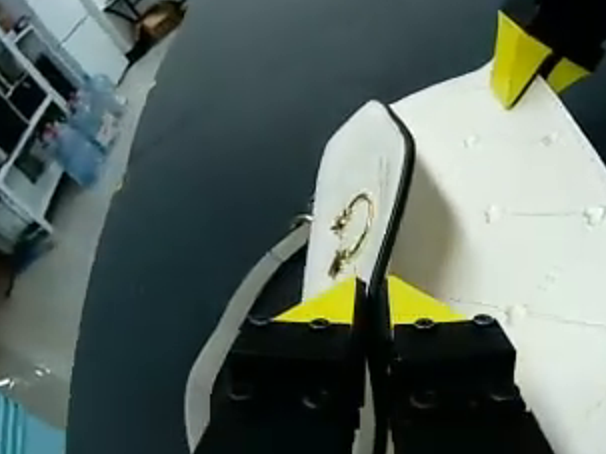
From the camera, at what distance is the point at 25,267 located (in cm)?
308.2

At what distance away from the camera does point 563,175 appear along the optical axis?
0.129 metres

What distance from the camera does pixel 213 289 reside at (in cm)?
31.5

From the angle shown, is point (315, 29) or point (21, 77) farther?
point (21, 77)

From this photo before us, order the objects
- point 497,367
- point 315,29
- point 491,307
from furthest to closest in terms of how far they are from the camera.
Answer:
1. point 315,29
2. point 491,307
3. point 497,367

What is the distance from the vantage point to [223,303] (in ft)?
0.986

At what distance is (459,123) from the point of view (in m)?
0.177

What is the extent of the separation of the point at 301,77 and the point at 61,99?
13.107ft

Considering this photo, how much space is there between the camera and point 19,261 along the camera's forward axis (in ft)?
10.328

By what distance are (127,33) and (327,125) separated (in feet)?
18.627

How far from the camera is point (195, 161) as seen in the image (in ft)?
1.459

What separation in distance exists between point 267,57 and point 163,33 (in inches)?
205.66

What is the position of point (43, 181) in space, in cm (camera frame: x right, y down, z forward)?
(-245.7, -28.1, 343.5)

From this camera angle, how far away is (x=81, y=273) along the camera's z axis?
2395 millimetres

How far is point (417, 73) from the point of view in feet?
1.039

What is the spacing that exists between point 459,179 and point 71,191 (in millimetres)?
3854

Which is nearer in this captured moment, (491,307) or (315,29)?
(491,307)

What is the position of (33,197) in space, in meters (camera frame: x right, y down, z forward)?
(-2.438, -0.120, 3.254)

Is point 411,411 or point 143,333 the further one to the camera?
point 143,333

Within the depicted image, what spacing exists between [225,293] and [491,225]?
211 millimetres

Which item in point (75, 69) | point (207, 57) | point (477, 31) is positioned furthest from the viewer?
point (75, 69)

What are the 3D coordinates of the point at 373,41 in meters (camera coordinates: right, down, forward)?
(0.066, -0.181, 0.381)

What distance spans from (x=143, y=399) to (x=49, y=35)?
4617 millimetres
